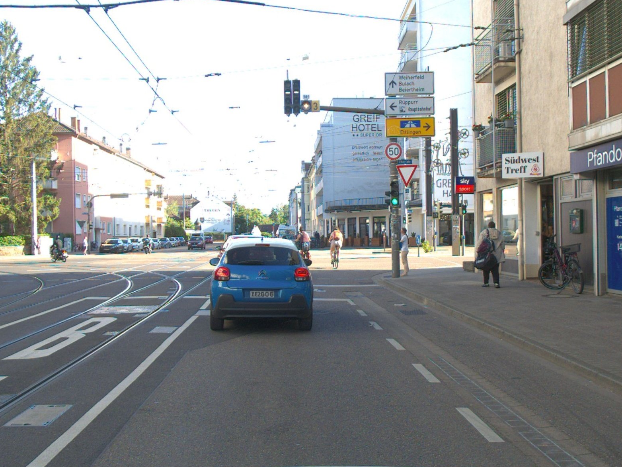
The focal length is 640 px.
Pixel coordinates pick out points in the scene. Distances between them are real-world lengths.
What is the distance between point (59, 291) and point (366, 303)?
29.2 ft

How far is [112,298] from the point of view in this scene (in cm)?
1602

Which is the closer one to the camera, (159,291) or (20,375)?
(20,375)

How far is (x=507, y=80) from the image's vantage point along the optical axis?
18.7m

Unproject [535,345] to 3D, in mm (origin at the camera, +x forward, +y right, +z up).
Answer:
(8429, 2953, -1400)

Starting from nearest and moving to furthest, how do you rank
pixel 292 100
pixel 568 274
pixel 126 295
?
pixel 568 274, pixel 126 295, pixel 292 100

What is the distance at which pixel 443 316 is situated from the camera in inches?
480

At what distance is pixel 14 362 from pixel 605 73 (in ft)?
35.8

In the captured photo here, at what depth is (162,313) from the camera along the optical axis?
1265cm

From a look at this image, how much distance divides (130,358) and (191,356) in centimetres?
76

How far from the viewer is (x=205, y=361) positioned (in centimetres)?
797

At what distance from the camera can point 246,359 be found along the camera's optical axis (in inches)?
321

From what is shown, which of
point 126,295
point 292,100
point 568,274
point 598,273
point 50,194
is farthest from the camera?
point 50,194

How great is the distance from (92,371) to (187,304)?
700 cm

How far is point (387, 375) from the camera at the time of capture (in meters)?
7.30

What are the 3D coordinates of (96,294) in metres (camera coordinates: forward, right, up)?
(17.20, -5.74, -1.54)

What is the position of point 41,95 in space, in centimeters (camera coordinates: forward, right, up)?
(5893, -2471, 1202)

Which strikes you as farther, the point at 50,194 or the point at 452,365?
the point at 50,194

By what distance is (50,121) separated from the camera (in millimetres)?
58614

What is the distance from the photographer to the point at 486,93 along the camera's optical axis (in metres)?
20.6

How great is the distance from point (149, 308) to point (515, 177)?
31.3 feet

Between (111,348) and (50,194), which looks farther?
(50,194)

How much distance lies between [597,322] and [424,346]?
2.72 meters
